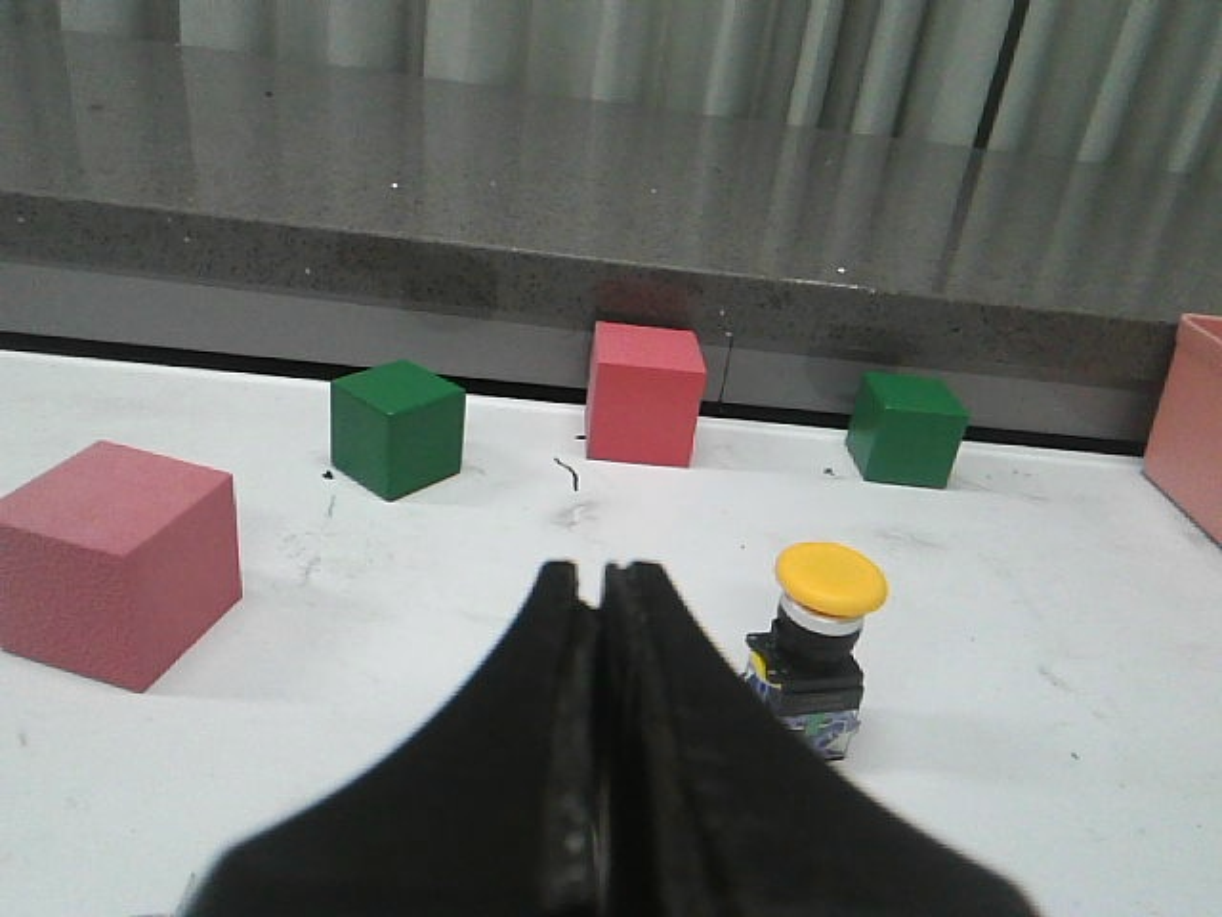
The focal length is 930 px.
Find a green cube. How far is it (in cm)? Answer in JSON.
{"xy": [396, 415], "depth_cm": 44.7}
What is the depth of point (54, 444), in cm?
47.7
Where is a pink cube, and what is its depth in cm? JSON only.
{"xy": [117, 539], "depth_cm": 31.7}
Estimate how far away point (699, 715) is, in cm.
7.9
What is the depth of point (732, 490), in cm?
51.6
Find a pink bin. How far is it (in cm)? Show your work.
Pixel: (1186, 438)
Endpoints: (1183, 316), (1183, 511)
Size in the image = 511 - 316 = 195 px
Actual size ≈ 11.4 cm
Depth = focal length × actual size / size in the image = 930 × 11.4 / 195 = 54.4 cm
